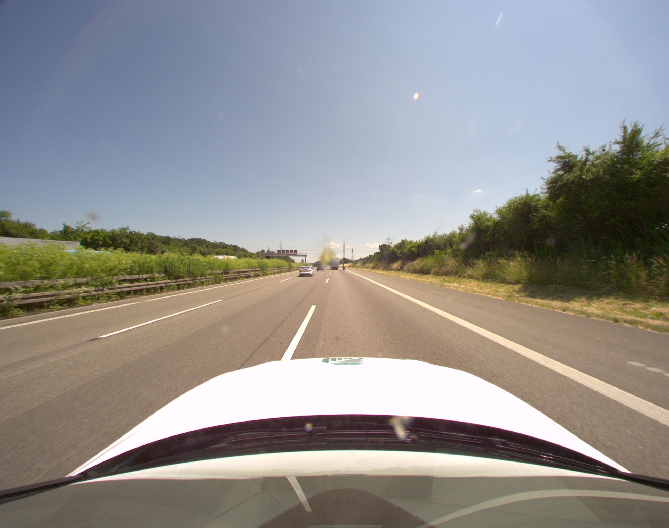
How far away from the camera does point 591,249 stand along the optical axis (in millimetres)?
11661

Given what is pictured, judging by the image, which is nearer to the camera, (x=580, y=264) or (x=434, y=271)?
(x=580, y=264)

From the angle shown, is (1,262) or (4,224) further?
(4,224)

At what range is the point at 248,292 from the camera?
49.5 feet

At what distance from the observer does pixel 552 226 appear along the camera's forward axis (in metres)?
14.0

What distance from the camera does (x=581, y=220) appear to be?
1241 cm

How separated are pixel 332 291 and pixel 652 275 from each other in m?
12.4

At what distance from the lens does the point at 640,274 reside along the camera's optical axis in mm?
8513

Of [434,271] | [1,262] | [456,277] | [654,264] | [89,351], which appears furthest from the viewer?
[434,271]

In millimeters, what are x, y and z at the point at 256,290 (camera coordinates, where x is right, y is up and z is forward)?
(-5185, -1765, 15729)

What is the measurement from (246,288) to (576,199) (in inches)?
786

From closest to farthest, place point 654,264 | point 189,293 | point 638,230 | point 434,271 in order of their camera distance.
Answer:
point 654,264 < point 638,230 < point 189,293 < point 434,271

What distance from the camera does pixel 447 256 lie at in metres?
25.6

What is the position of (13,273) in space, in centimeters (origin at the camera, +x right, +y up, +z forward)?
(-1038, -34, 798)

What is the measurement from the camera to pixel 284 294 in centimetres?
1328

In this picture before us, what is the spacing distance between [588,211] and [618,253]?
2817 millimetres

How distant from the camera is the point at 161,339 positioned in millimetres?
5441

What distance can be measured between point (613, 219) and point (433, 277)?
44.6 ft

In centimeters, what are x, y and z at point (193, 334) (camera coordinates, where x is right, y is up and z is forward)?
(-334, -163, 572)

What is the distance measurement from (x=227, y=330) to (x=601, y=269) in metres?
13.9

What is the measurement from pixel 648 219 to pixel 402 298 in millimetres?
10654

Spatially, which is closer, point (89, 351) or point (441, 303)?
point (89, 351)

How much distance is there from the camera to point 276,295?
13080mm
